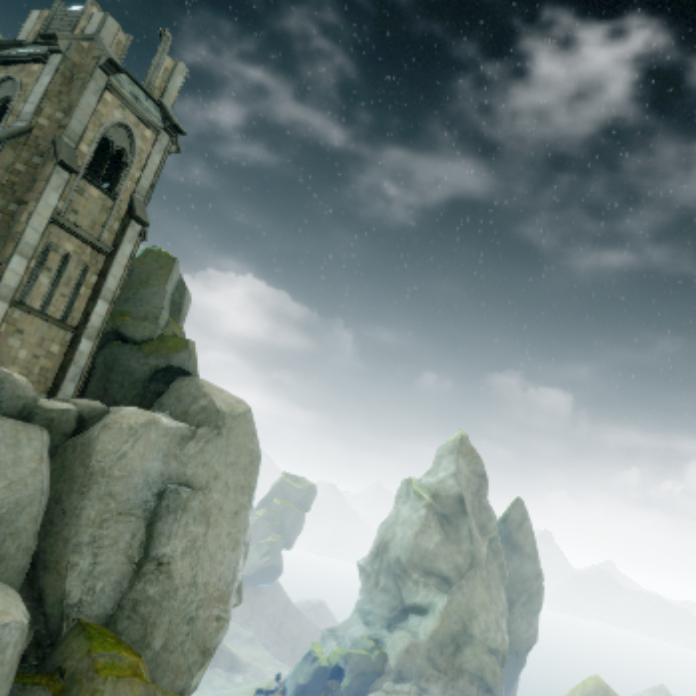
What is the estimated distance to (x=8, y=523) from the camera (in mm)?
19883

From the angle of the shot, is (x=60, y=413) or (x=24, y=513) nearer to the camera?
(x=24, y=513)

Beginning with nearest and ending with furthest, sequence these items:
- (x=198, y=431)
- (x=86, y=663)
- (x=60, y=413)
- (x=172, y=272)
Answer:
(x=86, y=663) → (x=60, y=413) → (x=198, y=431) → (x=172, y=272)

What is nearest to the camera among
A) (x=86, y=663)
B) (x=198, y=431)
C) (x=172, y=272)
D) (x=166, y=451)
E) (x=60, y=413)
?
(x=86, y=663)

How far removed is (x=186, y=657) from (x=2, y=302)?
14.0 metres

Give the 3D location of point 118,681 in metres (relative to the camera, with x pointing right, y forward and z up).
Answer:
(-6.31, 19.72, -9.18)

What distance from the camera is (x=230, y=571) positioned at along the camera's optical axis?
26675mm

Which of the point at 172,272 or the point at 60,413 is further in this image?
the point at 172,272

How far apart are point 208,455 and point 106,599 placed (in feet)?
18.7

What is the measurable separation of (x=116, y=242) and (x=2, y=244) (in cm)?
472

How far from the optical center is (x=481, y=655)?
6134 centimetres

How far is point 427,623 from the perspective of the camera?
62.7m

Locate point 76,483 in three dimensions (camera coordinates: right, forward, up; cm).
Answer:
(-867, 2216, -422)

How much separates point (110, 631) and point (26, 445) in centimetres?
673

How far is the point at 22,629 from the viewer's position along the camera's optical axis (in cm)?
1797

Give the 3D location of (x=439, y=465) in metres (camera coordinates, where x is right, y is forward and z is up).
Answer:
(10.80, 74.15, -13.00)

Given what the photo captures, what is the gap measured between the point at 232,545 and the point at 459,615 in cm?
4310

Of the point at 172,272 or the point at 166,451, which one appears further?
the point at 172,272

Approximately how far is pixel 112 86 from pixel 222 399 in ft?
44.7

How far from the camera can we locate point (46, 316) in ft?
82.7

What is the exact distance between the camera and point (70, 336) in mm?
26503

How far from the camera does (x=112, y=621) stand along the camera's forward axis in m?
22.6

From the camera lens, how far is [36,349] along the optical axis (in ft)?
82.8
